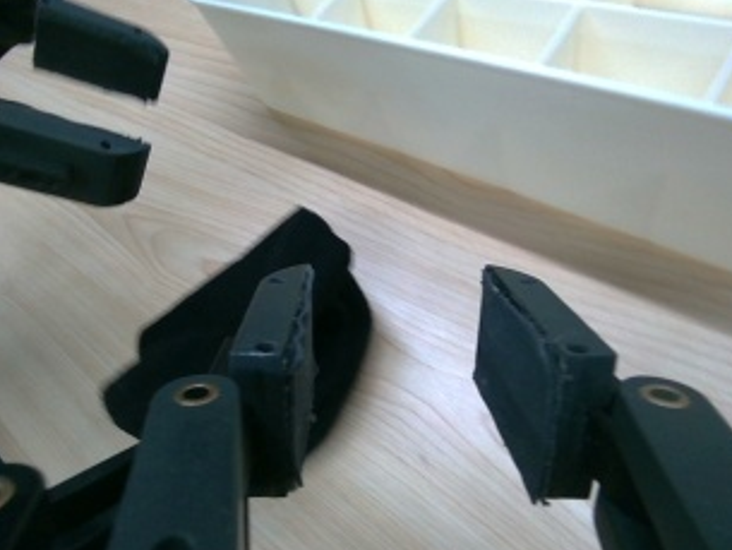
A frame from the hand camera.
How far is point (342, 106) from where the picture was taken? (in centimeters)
Approximately 24.4 centimeters.

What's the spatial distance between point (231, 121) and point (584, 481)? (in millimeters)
That's roughly 289 millimeters.

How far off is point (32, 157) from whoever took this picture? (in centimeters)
About 12.3 centimeters.

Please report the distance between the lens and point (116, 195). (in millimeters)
Somewhere near 150 millimeters.

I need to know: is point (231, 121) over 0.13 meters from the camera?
yes

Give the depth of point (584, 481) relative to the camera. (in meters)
About 0.074 meters.

